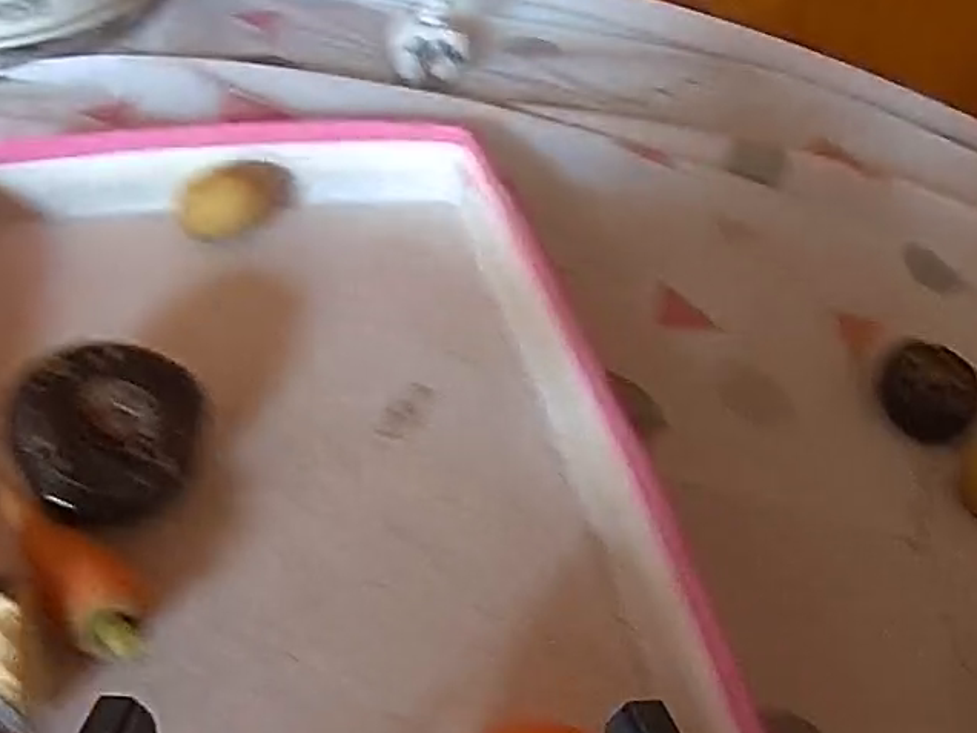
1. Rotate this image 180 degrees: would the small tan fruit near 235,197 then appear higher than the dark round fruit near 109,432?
No
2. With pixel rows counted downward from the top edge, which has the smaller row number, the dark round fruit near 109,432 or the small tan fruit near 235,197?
The small tan fruit
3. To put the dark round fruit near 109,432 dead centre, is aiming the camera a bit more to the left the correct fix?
Yes
